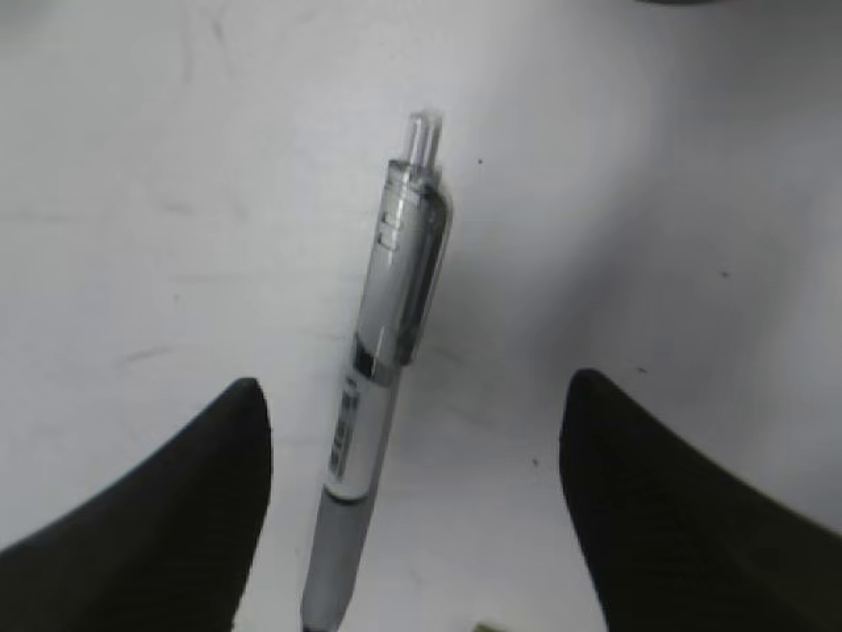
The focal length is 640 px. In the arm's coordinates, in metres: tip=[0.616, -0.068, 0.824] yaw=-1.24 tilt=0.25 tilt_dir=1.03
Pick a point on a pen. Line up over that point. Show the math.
Pen: pixel (382, 382)
Spot straight below the gripper: (441, 351)
Error right in the image ≈ -0.014 m
Error up in the image ≈ -0.006 m
Image right, in the arm's axes = (cos(yaw), sin(yaw)) = (cos(-1.24), sin(-1.24)) = (0.325, -0.946)
Image up, in the arm's axes = (-sin(yaw), cos(yaw)) = (0.946, 0.325)
Move = error right × image right + error up × image up = -0.014 × (0.325, -0.946) + (-0.006) × (0.946, 0.325) = (-0.010, 0.011) m
Goal = tip + move = (0.616, -0.068) + (-0.010, 0.011) = (0.606, -0.057) m
Length of the move = √((-0.010)² + 0.011²) = 0.015 m
Already lined up (within 0.02 m)? 0.015 < 0.02, so yes
